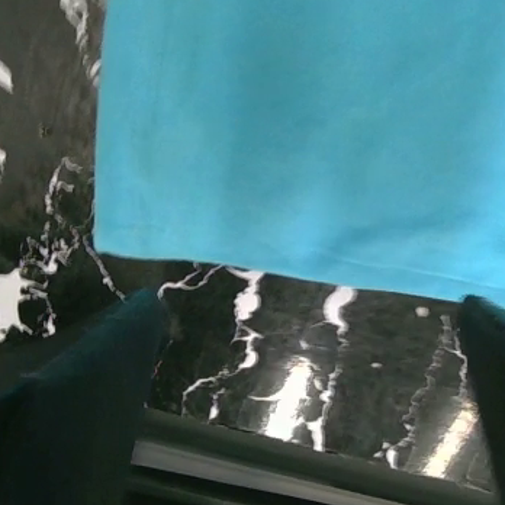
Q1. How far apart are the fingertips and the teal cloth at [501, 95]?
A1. approximately 0.089 m

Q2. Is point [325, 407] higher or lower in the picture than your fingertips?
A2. lower

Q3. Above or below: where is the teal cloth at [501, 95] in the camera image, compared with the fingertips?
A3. above

